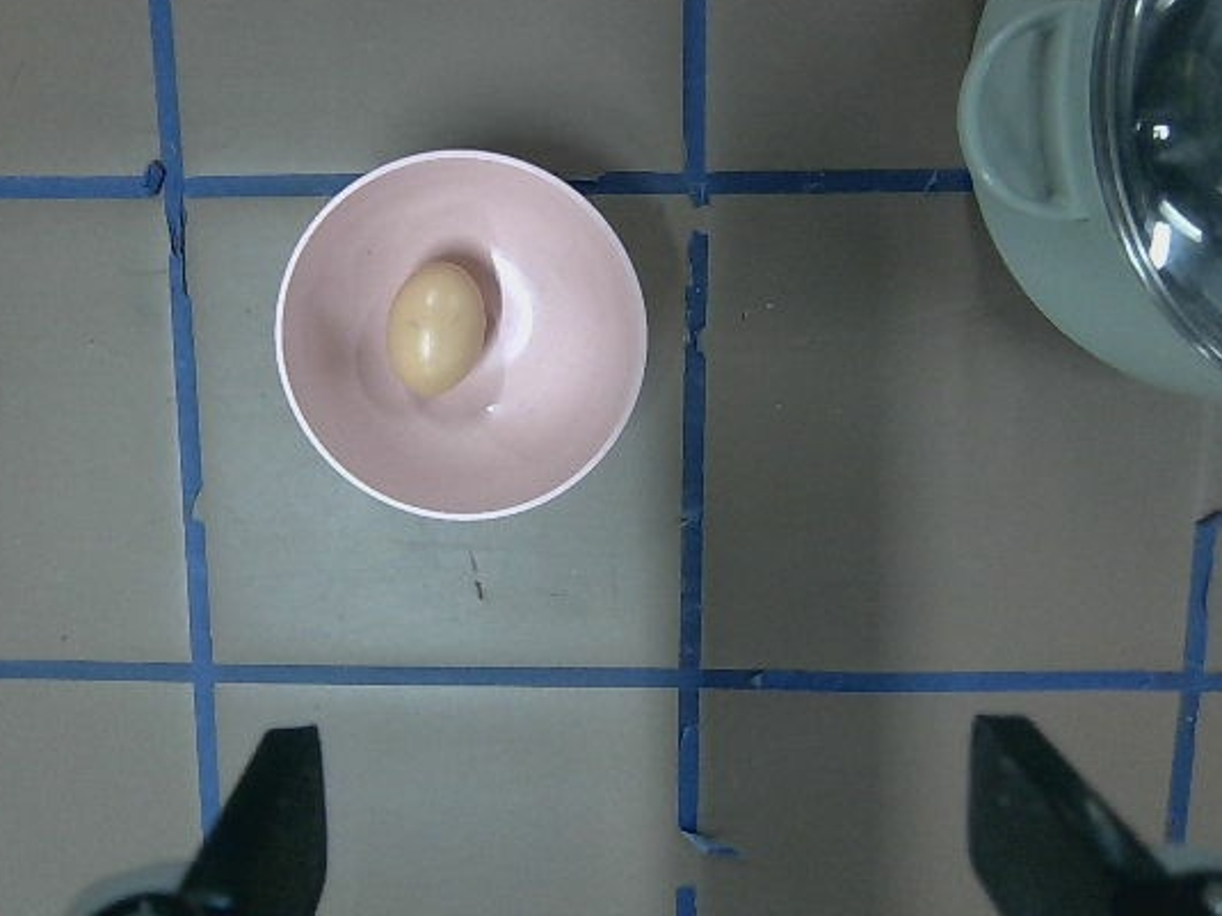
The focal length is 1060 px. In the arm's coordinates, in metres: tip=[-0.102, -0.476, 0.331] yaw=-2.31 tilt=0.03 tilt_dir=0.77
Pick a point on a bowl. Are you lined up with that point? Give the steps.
Bowl: pixel (551, 391)
Going straight down, the gripper lands at: (612, 444)
Error right in the picture ≈ -0.026 m
Error up in the picture ≈ 0.014 m
Picture right, in the arm's axes = (cos(yaw), sin(yaw)) = (cos(-2.31), sin(-2.31)) = (-0.674, -0.739)
Picture up, in the arm's axes = (-sin(yaw), cos(yaw)) = (0.739, -0.674)
Move = error right × picture right + error up × picture up = -0.026 × (-0.674, -0.739) + 0.014 × (0.739, -0.674) = (0.028, 0.010) m
Target = tip + move = (-0.102, -0.476) + (0.028, 0.010) = (-0.074, -0.466) m
Distance to move = √(0.028² + 0.010²) = 0.030 m
Lined up (within 0.02 m)? 0.030 ≥ 0.02, so no
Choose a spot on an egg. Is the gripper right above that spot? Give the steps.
Egg: pixel (432, 323)
Going straight down, the gripper lands at: (612, 444)
Error right in the picture ≈ -0.074 m
Error up in the picture ≈ 0.047 m
Picture right, in the arm's axes = (cos(yaw), sin(yaw)) = (cos(-2.31), sin(-2.31)) = (-0.674, -0.739)
Picture up, in the arm's axes = (-sin(yaw), cos(yaw)) = (0.739, -0.674)
Move = error right × picture right + error up × picture up = -0.074 × (-0.674, -0.739) + 0.047 × (0.739, -0.674) = (0.085, 0.023) m
Target = tip + move = (-0.102, -0.476) + (0.085, 0.023) = (-0.017, -0.453) m
Distance to move = √(0.085² + 0.023²) = 0.088 m
Lined up (within 0.02 m)? 0.088 ≥ 0.02, so no
